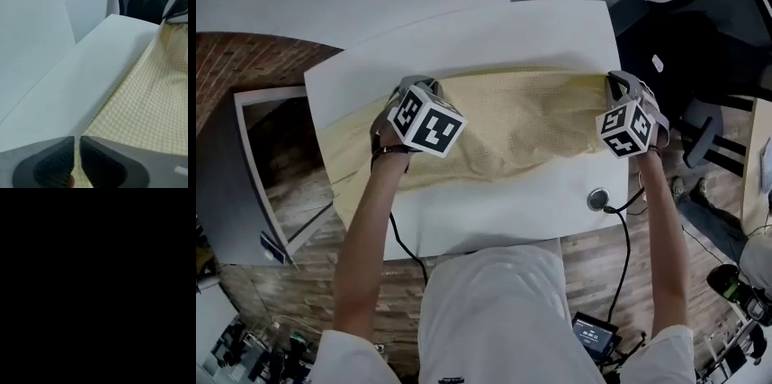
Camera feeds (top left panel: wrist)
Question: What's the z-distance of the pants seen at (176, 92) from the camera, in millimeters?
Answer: 179 mm

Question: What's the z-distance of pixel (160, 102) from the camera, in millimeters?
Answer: 174 mm

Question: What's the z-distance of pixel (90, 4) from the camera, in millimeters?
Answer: 512 mm

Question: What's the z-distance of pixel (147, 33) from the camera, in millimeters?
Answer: 282 mm

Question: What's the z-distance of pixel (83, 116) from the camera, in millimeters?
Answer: 177 mm

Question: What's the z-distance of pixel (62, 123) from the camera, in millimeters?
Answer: 174 mm

